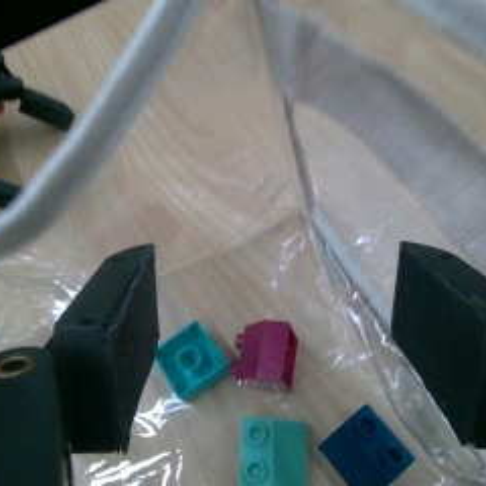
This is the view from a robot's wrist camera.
Dragging the blue block seen at (365, 452) to the right in the image: away from the centre or toward the centre? -> away from the centre
Reading the picture upward from its lower edge, which comes last, the blue block seen at (365, 452) or the red block seen at (266, 343)? -> the red block
If the picture were mirrored horizontally, on which side of the red block seen at (266, 343) would the small teal brick seen at (189, 359) show up, left or right? -> right
If the blue block seen at (365, 452) is handed over to where the small teal brick seen at (189, 359) sits, which way does it travel in the image, right or left? -> left
Taking the top-left corner as the origin, which would have the maximum y pixel coordinate, the small teal brick seen at (189, 359) or the blue block seen at (365, 452)? -> the blue block
